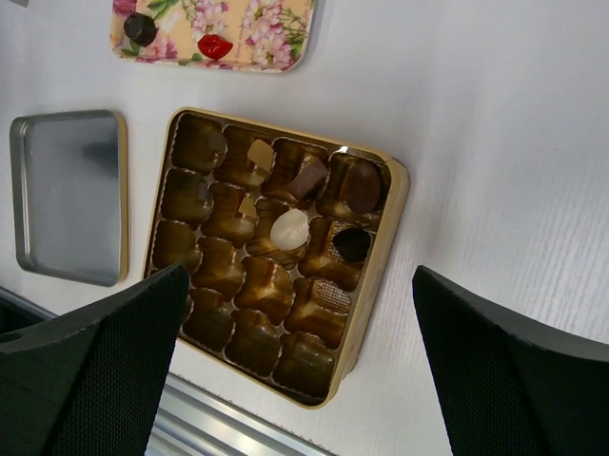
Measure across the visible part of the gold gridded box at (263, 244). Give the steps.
True span ≈ 18.0 cm
Opposite edges: (230, 366), (295, 131)
Apparent span = √((295 - 230)² + (366 - 131)²) = 244 px
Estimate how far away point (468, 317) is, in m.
0.099
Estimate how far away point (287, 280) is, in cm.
29.8
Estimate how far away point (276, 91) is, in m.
0.307
